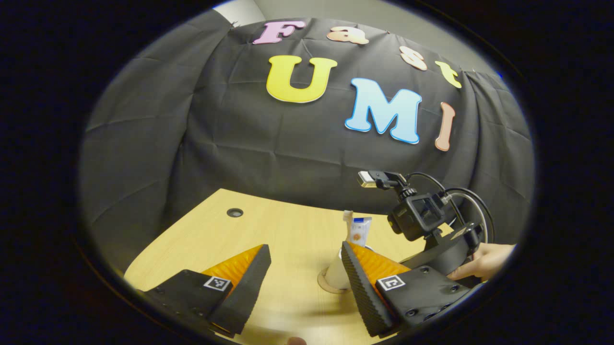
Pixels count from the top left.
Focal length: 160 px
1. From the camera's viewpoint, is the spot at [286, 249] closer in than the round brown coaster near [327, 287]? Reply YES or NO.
NO
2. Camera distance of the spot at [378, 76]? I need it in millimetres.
626 mm
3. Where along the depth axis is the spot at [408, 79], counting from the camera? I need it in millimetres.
599 mm
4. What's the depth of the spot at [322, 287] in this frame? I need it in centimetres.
27.0 cm
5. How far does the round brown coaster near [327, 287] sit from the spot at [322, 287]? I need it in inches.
0.5 in
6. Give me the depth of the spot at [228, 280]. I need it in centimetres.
6.6 cm
